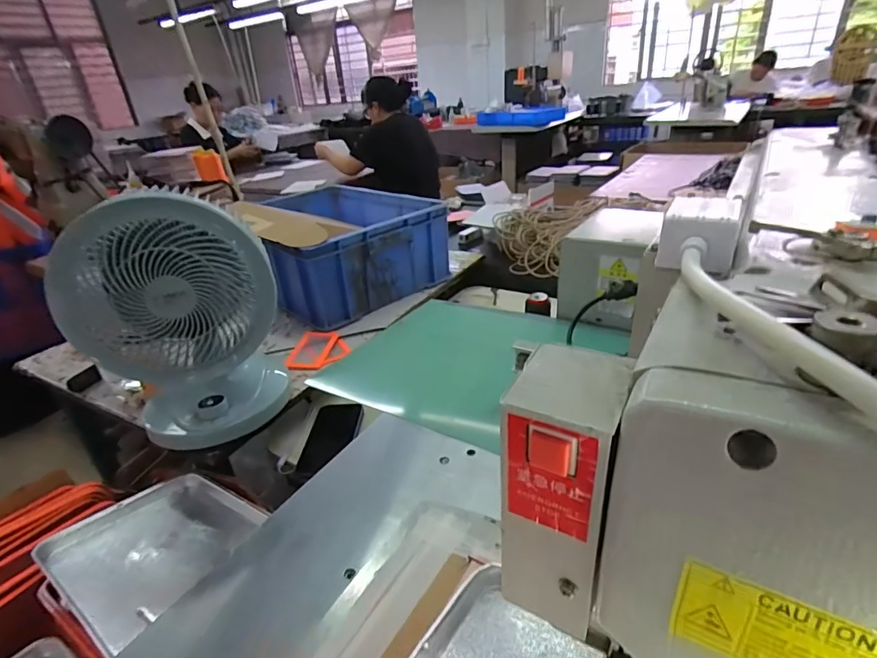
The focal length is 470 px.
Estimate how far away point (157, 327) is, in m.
0.526
